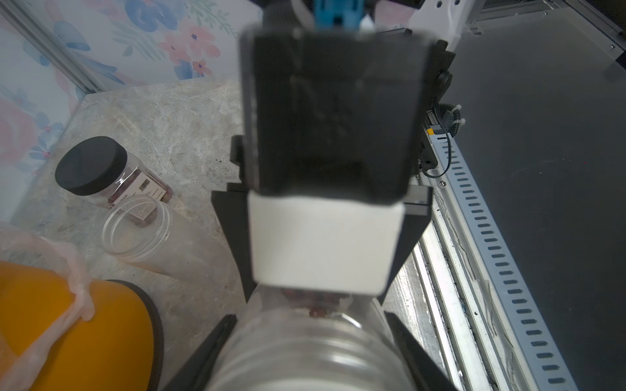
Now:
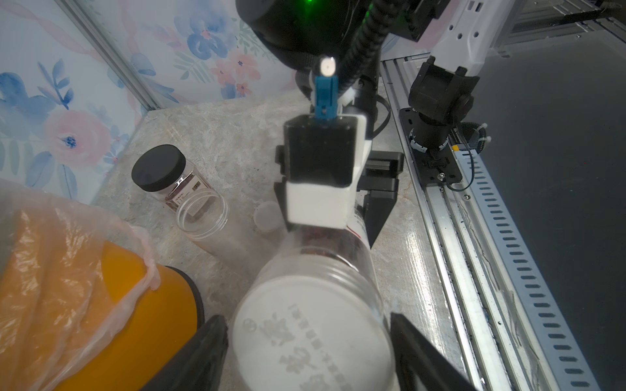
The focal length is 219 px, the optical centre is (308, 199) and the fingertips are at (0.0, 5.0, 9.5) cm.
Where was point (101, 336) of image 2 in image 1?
out of view
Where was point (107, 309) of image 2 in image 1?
[6, 364]
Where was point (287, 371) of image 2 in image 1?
out of view
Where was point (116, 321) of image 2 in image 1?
[20, 379]
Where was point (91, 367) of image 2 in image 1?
out of view
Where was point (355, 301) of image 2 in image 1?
out of view
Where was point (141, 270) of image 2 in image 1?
[65, 300]
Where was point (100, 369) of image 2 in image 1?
out of view
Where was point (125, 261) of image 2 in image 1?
[44, 288]
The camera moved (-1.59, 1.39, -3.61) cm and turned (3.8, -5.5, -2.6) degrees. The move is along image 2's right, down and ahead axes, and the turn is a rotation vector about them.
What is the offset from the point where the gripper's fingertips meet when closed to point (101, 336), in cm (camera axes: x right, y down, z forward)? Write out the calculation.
Same point in image 1: out of view, so can't triangulate
Depth ≈ 18.2 cm
Right of the camera ≈ -17.3 cm
Down from the camera ≈ 10.7 cm
Offset = (right, down, depth) − fingertips = (-17.3, 10.7, 18.2) − (0.0, 5.0, 9.5) = (-17.3, 5.7, 8.7) cm
If I closed now, would that point be between the fingertips? no
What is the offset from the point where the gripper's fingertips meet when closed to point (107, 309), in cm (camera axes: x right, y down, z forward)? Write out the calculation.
Same point in image 1: (6, 364)
Lens distortion: small
With the camera's turn undone = (6, 364) rotated by (-3.8, 5.5, 2.6) degrees = (41, 354)
Shift in x = 41 − 107 = -66 px
Pixels from centre = 41 − 308 = -267 px
Depth = (focal length × move right − pixels from centre × move ahead) / shift = (219 × (-1.59) − (-267) × (-3.61)) / (-66) = (-348.21 − 963.87) / (-66) = -1312.08 / (-66) = 19.9 cm
Right of the camera ≈ -18.4 cm
Down from the camera ≈ 9.4 cm
Offset = (right, down, depth) − fingertips = (-18.4, 9.4, 19.9) − (0.0, 5.0, 9.5) = (-18.4, 4.4, 10.4) cm
If I closed now, would that point be between the fingertips? no
